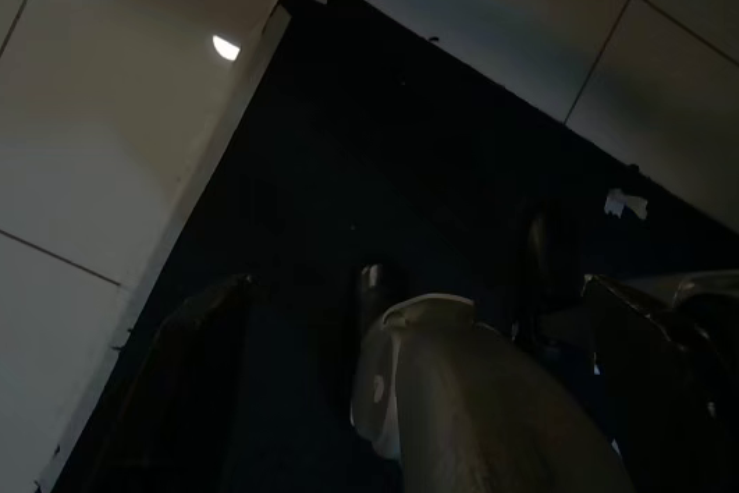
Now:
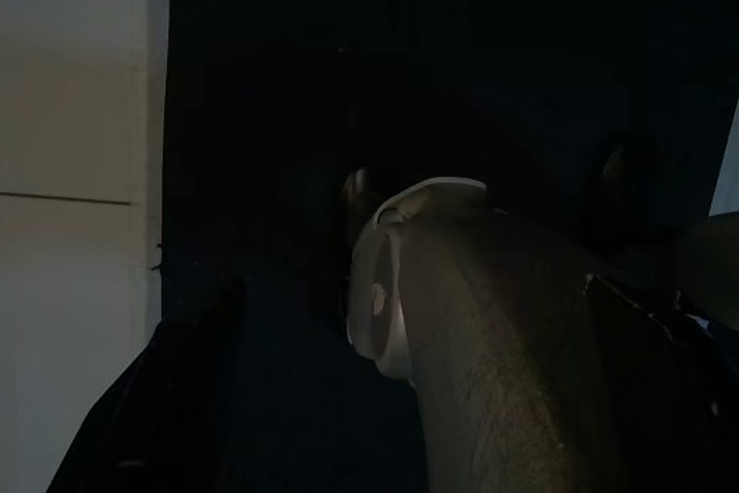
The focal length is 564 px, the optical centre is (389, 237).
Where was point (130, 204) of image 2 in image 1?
[120, 285]
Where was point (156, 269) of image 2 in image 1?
[117, 350]
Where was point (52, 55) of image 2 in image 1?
[114, 145]
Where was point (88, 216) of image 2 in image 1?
[78, 282]
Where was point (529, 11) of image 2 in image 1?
[508, 253]
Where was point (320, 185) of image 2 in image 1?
[290, 329]
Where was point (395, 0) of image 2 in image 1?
[408, 207]
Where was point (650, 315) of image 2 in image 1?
on the gripper
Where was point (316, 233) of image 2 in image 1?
[270, 367]
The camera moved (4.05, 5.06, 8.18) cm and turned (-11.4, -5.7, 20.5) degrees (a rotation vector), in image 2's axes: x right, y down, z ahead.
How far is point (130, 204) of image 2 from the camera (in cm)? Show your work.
In image 1: (120, 285)
Lens distortion: small
Corrected for the turn = (120, 285) rotated by (11.4, 5.7, -20.5) degrees = (200, 252)
Shift in x = 200 - 130 = 70 px
Pixels from centre = 200 - 389 = -189 px
Depth = (focal length × move right - pixels from centre × move ahead) / shift = (564 × 4.05 - (-189) × 8.18) / 70 = (2284.2 - (-1546.02)) / 70 = 3830.22 / 70 = 54.7 cm
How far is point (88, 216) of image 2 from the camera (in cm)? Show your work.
In image 1: (78, 282)
Lens distortion: small
Corrected for the turn = (78, 282) rotated by (11.4, 5.7, -20.5) degrees = (164, 263)
Shift in x = 164 - 88 = 76 px
Pixels from centre = 164 - 389 = -225 px
Depth = (focal length × move right - pixels from centre × move ahead) / shift = (564 × 4.05 - (-225) × 8.18) / 76 = (2284.2 - (-1840.5)) / 76 = 4124.7 / 76 = 54.3 cm
